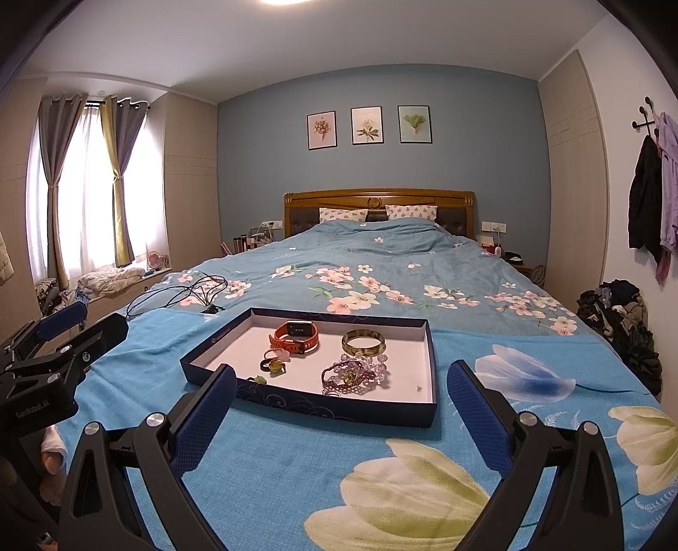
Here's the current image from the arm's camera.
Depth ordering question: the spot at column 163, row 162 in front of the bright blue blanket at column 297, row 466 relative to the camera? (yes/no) no
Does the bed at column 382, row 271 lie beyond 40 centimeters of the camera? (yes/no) yes
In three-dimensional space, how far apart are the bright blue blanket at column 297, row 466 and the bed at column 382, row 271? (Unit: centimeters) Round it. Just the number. 91
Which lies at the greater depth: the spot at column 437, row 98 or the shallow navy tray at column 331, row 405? spot at column 437, row 98
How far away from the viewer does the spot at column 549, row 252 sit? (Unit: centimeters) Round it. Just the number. 191
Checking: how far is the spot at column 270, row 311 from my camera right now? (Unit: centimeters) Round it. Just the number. 44
